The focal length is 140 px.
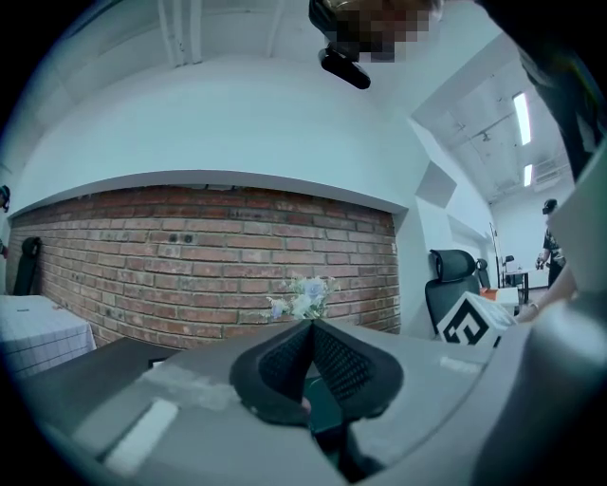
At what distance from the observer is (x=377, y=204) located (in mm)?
659

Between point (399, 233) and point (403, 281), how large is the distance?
27.3cm

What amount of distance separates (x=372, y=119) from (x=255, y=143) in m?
0.890

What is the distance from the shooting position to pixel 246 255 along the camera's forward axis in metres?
0.512

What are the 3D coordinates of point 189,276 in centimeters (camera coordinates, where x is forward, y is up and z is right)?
(43.1, -11.6, -42.7)

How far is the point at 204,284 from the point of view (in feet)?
1.462

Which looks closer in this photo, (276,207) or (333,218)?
(276,207)

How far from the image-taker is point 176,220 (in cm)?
44.4

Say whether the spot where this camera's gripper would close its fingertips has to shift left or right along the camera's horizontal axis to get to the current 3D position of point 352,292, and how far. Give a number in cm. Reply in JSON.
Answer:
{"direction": "right", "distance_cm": 20.3}

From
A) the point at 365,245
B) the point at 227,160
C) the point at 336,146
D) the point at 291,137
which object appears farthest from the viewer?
the point at 365,245

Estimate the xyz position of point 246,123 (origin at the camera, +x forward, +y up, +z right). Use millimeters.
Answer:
(458, 500, -247)

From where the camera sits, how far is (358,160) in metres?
0.609

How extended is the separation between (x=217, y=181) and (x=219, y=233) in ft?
0.656

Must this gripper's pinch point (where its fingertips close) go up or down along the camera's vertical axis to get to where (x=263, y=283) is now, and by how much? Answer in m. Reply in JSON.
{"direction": "down", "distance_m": 0.090}

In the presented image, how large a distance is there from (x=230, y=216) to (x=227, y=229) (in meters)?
0.052

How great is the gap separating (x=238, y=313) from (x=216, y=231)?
1.050 feet

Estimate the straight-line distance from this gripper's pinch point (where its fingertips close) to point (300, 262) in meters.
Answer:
0.464

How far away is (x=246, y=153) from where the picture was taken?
43.9 cm

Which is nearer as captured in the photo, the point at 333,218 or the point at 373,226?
the point at 333,218

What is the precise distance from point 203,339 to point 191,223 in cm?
44.0

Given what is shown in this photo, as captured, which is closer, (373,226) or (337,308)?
(337,308)

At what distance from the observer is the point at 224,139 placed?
0.421 meters

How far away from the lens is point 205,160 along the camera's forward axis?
39.0 centimetres

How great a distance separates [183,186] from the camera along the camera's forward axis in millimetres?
465

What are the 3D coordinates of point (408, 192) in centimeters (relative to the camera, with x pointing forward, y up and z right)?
(66.2, 29.1, 56.2)

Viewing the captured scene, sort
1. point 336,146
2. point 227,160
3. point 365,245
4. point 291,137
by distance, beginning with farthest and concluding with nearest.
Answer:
point 365,245
point 336,146
point 291,137
point 227,160

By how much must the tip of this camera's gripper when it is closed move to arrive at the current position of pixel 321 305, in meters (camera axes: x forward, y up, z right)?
(0.254, -0.107, 0.032)
